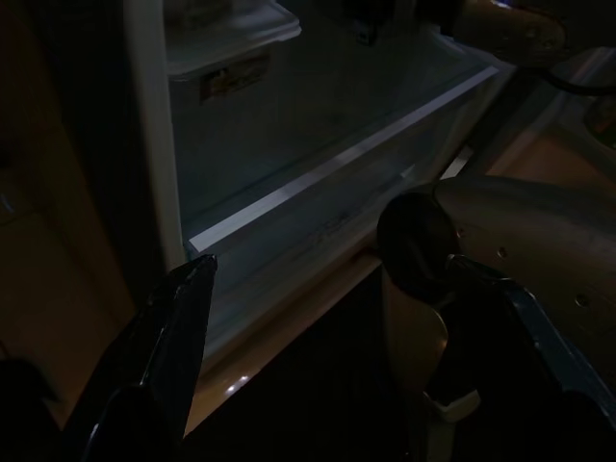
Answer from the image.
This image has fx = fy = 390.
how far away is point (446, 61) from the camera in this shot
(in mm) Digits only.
532
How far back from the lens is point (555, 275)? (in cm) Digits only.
22.2
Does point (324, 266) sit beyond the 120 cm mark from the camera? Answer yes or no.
No.
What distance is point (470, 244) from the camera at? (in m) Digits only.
0.273
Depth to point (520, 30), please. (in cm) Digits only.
21.8
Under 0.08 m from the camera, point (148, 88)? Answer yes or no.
No.
